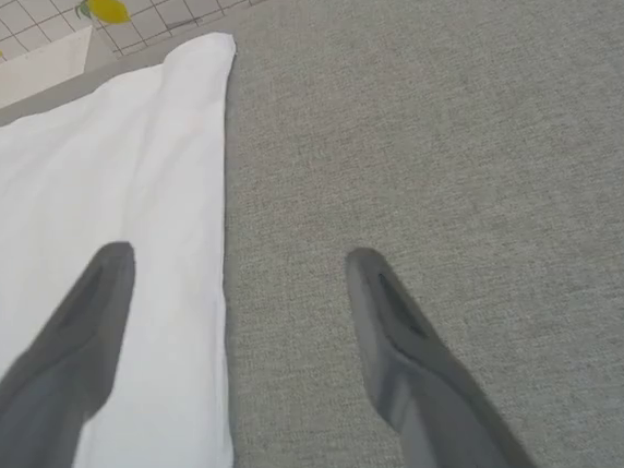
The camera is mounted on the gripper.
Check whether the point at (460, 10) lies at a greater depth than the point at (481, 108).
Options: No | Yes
Yes

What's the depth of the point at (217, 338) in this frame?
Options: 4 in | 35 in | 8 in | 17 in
8 in

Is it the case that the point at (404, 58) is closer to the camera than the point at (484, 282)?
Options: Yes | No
No

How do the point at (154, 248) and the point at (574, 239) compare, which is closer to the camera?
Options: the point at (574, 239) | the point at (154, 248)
the point at (574, 239)

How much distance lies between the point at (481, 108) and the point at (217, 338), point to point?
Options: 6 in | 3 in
6 in

